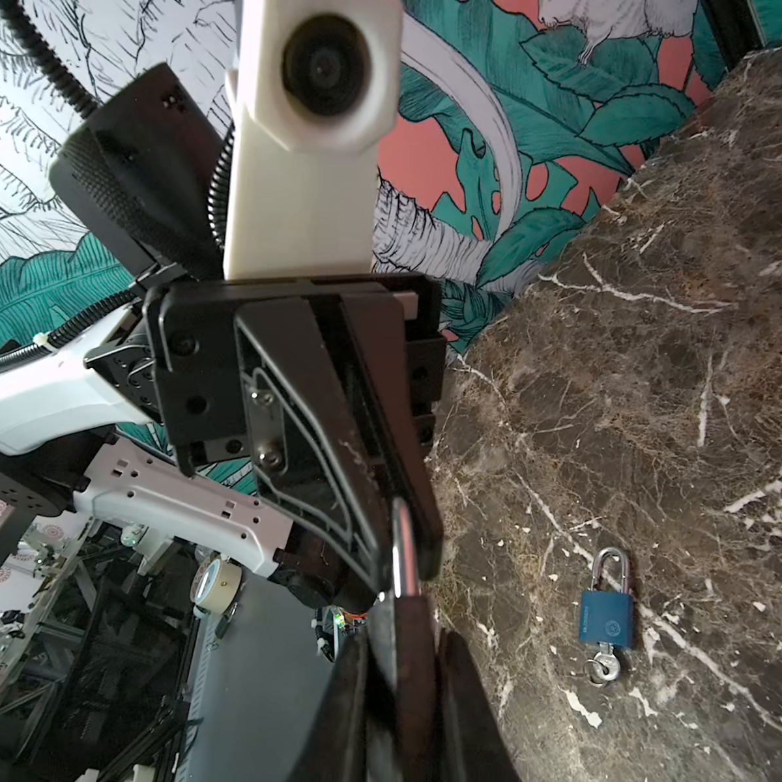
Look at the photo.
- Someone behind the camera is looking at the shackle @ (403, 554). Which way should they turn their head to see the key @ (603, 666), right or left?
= right
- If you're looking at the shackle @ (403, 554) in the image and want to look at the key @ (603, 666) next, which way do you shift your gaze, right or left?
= right
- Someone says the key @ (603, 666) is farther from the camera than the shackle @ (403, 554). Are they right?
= yes
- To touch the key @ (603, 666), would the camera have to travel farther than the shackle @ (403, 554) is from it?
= yes
